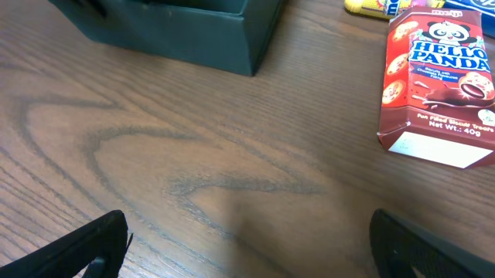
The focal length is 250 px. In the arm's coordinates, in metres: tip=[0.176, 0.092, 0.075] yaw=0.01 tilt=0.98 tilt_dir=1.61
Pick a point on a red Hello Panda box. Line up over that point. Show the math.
Red Hello Panda box: at (437, 115)
Where the gripper would land: (251, 257)
Error right in the image ≈ 0.131 m
Error up in the image ≈ 0.085 m
Image right, in the arm's axes = (cos(yaw), sin(yaw)) = (cos(0.01), sin(0.01)) = (1.000, 0.010)
Image up, in the arm's axes = (-sin(yaw), cos(yaw)) = (-0.010, 1.000)
Move = error right · image right + error up · image up = 0.131 · (1.000, 0.010) + 0.085 · (-0.010, 1.000) = (0.130, 0.086) m
New position = tip + move = (0.176, 0.092) + (0.130, 0.086) = (0.306, 0.178) m
Distance to move = √(0.130² + 0.086²) = 0.156 m
Already lined up (within 0.02 m)? 0.156 ≥ 0.02, so no
